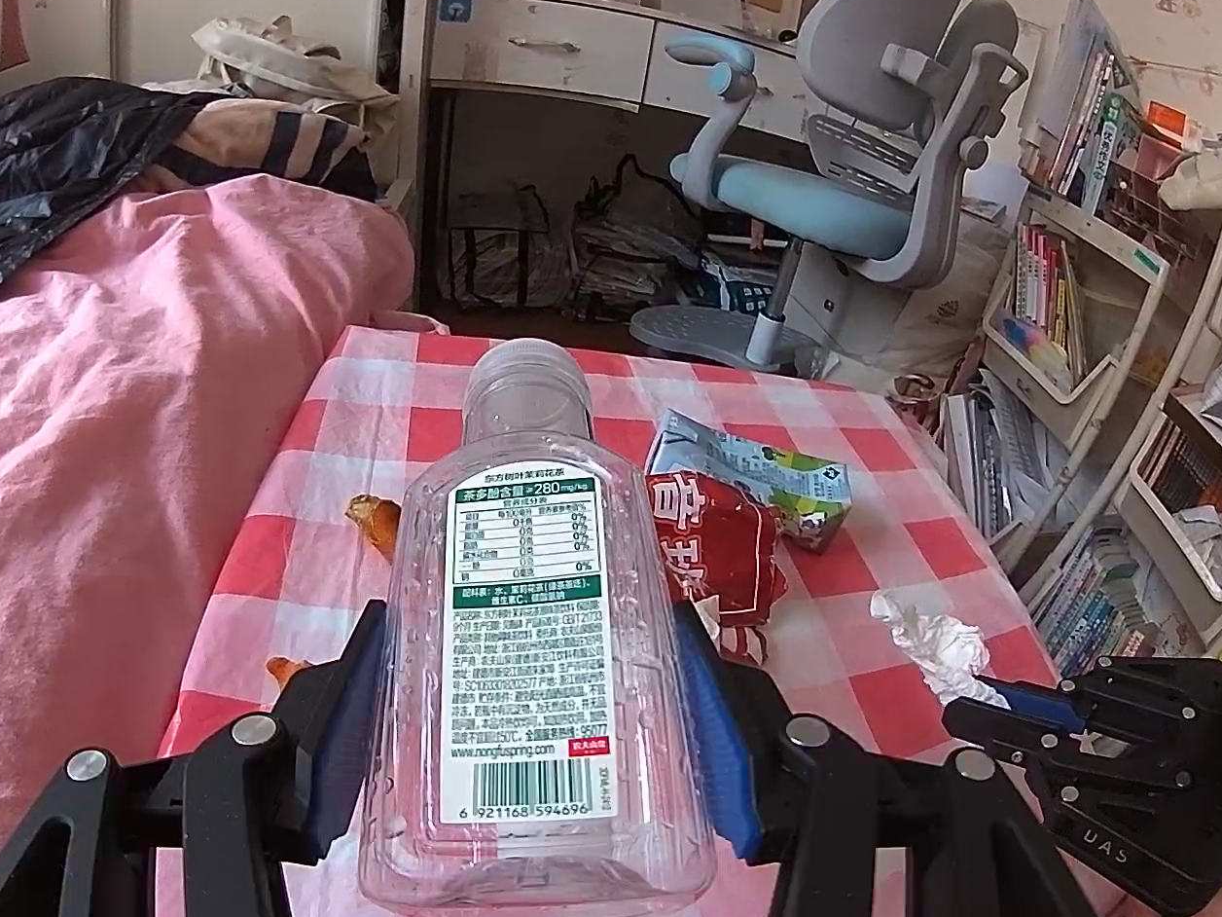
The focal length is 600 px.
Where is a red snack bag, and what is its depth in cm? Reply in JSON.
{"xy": [715, 534], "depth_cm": 28.9}
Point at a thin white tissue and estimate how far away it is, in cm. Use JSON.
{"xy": [948, 648], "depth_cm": 18.7}
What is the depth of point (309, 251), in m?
0.509
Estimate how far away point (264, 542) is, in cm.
29.1
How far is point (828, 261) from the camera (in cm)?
112.8
